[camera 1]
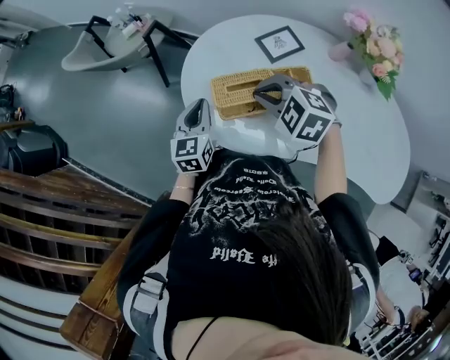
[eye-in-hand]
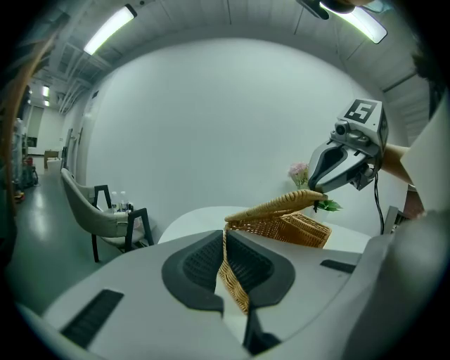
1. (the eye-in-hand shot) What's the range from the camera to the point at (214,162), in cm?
64.6 centimetres.
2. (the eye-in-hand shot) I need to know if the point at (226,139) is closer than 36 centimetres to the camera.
No.
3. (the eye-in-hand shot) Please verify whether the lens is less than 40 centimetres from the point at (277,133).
No.
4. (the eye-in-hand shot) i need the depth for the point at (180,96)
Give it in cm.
65.9 centimetres.
